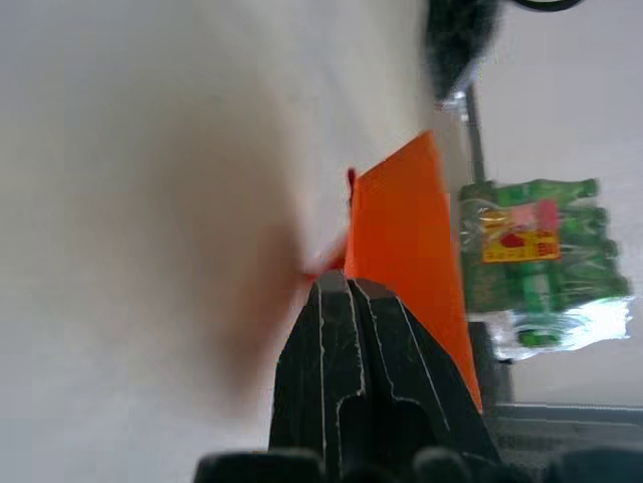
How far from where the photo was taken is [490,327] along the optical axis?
38.1 cm

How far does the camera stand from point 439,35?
0.376ft

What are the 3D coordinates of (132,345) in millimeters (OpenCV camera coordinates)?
(-54, 31, 111)

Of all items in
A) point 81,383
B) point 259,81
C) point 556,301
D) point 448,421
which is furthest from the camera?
point 556,301

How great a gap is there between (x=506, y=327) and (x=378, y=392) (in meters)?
0.366

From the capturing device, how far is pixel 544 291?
1.231 ft

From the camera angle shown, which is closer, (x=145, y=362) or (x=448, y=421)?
(x=448, y=421)

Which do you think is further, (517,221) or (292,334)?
(517,221)

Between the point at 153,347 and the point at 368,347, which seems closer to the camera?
the point at 368,347

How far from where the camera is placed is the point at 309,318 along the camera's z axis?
0.073 metres

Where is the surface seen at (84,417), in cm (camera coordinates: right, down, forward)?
(-5.9, 4.5, 9.8)

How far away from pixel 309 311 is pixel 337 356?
0.014m

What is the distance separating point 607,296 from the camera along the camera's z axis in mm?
358

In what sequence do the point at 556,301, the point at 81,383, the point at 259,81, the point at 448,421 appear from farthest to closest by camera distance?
1. the point at 556,301
2. the point at 259,81
3. the point at 81,383
4. the point at 448,421

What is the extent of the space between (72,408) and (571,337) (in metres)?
0.434

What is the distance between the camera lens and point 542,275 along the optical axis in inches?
15.11

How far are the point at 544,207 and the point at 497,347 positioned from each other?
15.6 cm

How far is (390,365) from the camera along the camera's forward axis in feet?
0.206

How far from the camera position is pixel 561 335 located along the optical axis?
1.276 ft

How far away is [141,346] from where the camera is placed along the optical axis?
0.114 meters

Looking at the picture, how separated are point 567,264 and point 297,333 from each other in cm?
39.8

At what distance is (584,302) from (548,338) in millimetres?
53

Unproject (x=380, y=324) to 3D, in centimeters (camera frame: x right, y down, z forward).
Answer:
(1.0, 1.5, 7.0)
